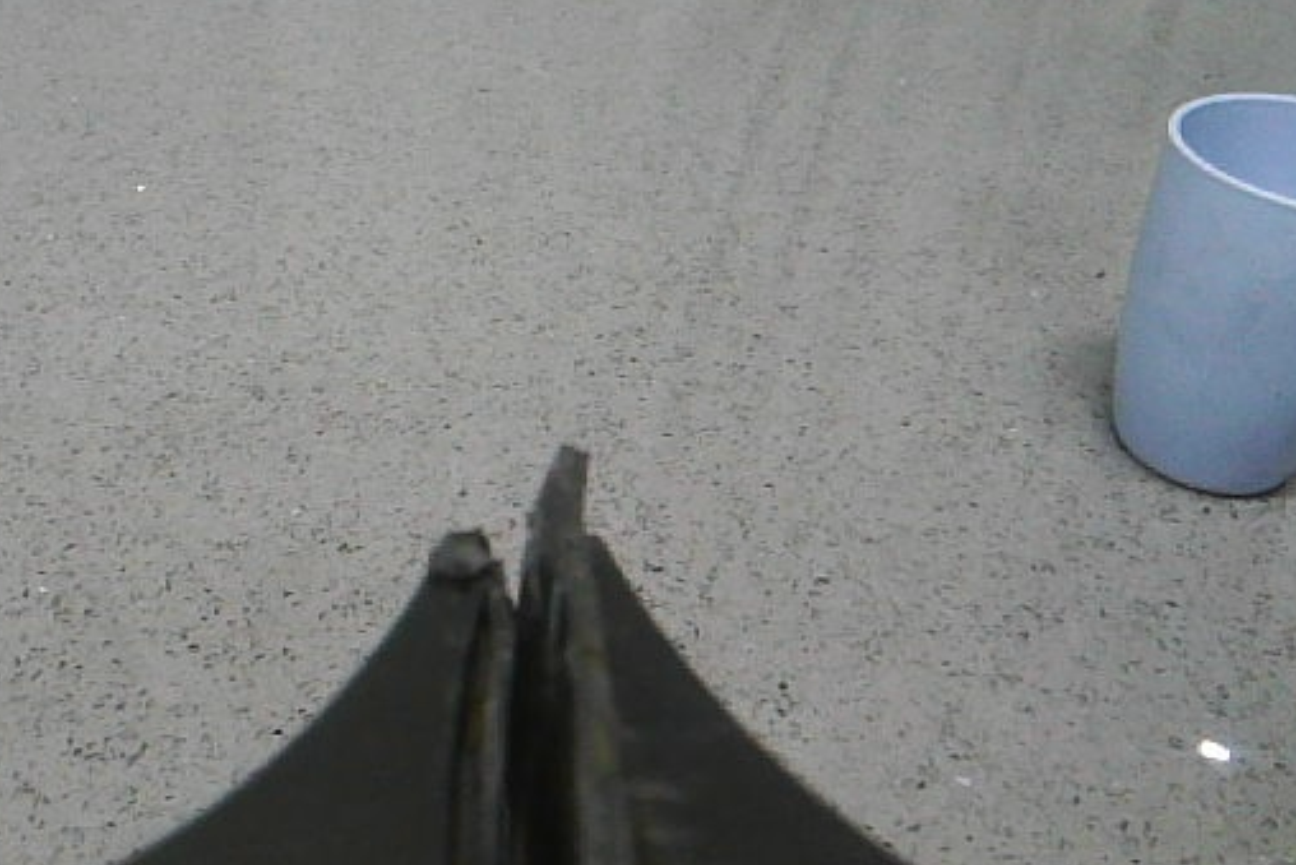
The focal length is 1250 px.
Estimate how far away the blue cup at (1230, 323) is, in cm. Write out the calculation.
Actual size ≈ 12.0 cm
Edge pixels: (1230, 95), (1230, 496)
Size in pixels = 496 − 95 = 401 px
Depth = focal length × actual size ÷ size in pixels = 1250 × 12.0 ÷ 401 = 37.4 cm
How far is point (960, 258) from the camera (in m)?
0.51
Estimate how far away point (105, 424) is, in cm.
40.8
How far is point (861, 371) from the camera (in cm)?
44.0
